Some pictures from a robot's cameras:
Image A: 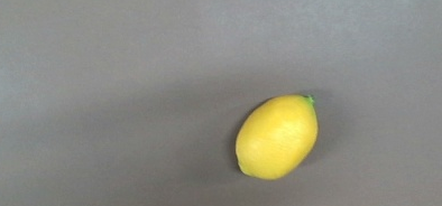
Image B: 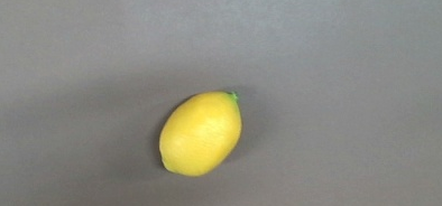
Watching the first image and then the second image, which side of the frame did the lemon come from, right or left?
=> right
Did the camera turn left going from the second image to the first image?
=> yes
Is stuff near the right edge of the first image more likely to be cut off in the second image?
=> no
